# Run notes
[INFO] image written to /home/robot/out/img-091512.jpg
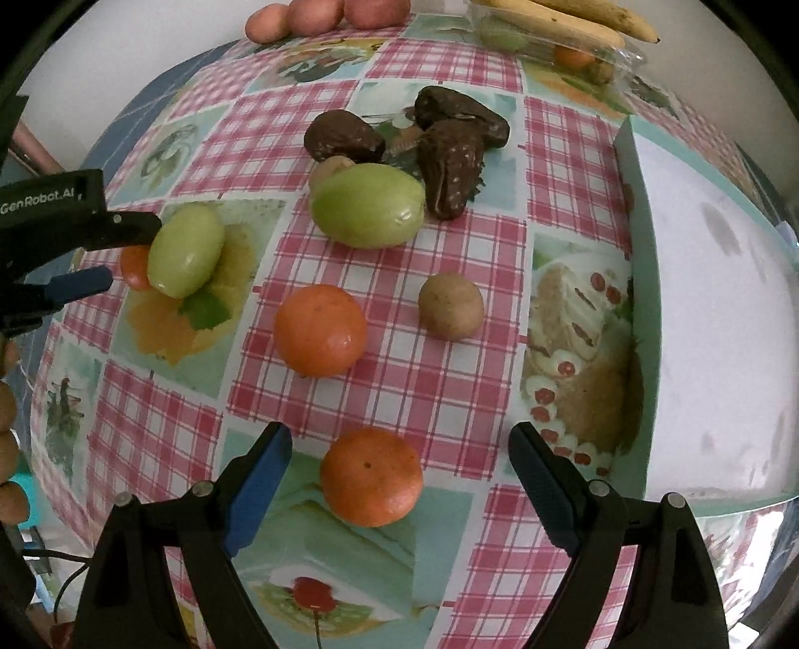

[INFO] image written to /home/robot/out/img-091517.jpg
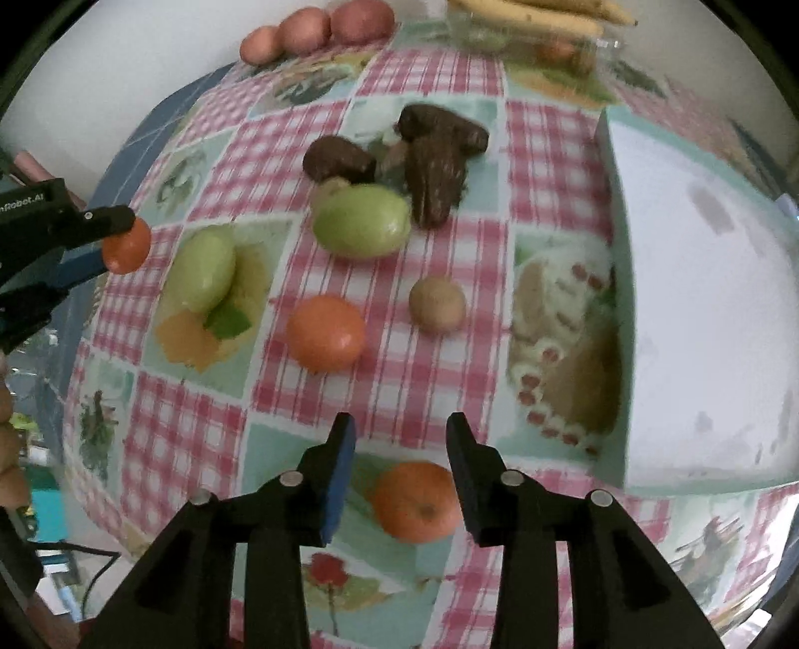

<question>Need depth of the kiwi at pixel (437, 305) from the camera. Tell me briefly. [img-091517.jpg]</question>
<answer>Estimated at 4.9 inches.</answer>
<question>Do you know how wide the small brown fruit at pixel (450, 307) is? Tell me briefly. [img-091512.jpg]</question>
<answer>1.0 inches wide.</answer>
